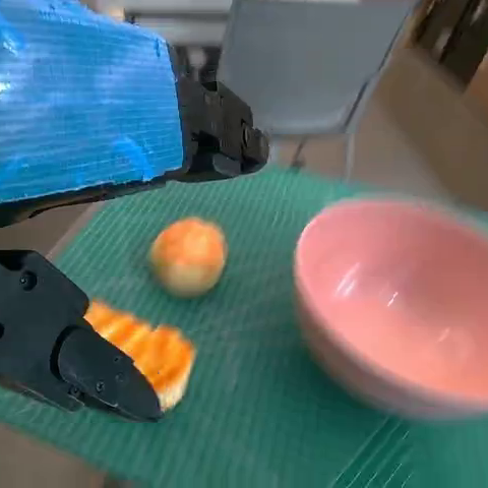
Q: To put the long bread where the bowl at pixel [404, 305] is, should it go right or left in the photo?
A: right
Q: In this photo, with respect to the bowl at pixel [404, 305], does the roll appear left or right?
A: left
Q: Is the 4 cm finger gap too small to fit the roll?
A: yep
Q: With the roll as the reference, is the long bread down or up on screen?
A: down
